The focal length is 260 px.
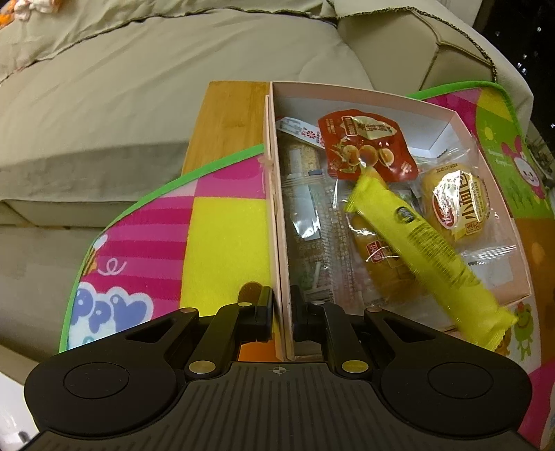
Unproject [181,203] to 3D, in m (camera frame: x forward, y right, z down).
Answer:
(0.200, -0.083, -0.030)

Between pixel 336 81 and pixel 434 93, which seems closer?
pixel 434 93

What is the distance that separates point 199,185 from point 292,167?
81 mm

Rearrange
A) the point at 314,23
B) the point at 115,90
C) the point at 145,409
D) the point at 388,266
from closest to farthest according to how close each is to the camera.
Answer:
the point at 145,409 → the point at 388,266 → the point at 115,90 → the point at 314,23

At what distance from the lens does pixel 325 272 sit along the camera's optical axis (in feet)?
0.552

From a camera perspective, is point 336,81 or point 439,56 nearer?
point 439,56

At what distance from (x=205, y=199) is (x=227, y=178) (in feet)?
0.091

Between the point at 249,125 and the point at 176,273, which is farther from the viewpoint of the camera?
the point at 249,125

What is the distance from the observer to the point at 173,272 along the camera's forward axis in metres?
0.175

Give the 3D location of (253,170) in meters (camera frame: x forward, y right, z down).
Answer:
(0.222, -0.025, -0.061)

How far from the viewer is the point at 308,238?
17.6 centimetres

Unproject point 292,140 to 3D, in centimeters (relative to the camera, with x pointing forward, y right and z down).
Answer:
(20.2, 0.9, -8.2)

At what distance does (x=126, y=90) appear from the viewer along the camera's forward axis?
1.159 ft

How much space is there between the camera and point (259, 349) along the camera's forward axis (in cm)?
16.1

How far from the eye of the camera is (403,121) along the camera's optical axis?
0.209 meters

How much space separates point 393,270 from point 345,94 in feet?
0.485

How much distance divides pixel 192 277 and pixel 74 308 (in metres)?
0.110

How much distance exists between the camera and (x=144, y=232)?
0.607ft

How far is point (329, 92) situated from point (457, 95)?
252 millimetres

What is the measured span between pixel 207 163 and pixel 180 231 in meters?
0.075

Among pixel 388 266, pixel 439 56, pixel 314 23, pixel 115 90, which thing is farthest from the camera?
pixel 314 23

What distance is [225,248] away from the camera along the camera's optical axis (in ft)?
0.622

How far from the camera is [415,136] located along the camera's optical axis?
0.738 ft
